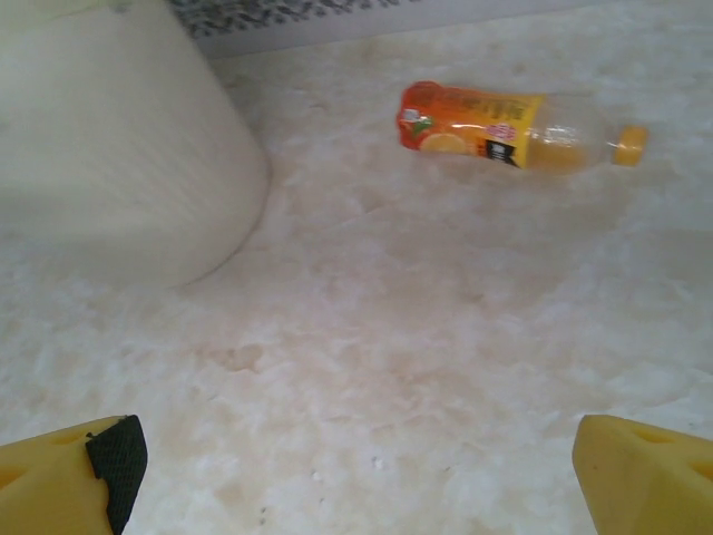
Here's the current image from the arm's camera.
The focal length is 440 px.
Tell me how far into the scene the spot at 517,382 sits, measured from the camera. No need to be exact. 327 millimetres.
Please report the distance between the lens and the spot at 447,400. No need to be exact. 338 millimetres.
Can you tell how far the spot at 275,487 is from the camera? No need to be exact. 351 millimetres.
